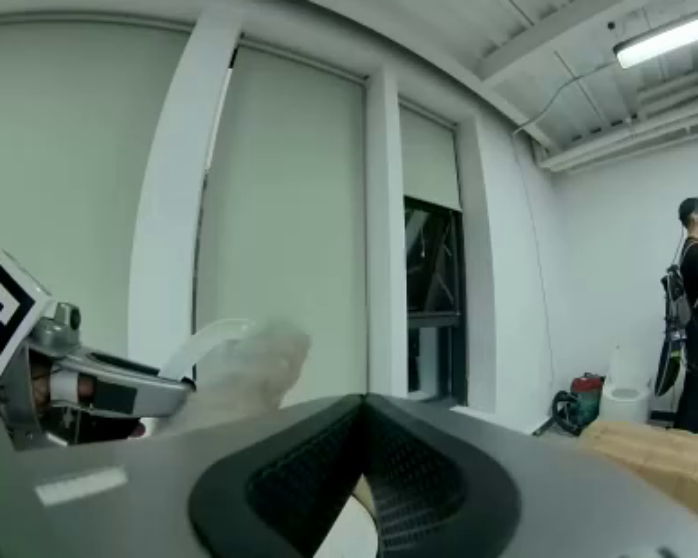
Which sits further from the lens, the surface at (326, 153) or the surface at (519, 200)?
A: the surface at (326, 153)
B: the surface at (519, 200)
B
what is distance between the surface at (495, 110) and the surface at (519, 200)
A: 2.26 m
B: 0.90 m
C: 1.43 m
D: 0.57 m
B
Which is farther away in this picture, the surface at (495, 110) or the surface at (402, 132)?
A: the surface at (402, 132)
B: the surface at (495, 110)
B
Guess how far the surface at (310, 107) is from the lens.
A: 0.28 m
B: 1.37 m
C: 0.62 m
B
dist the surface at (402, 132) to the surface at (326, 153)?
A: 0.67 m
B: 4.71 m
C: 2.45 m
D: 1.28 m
A
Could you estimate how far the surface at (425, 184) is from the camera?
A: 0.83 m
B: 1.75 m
B
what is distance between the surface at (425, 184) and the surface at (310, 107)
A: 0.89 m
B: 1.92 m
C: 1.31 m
A
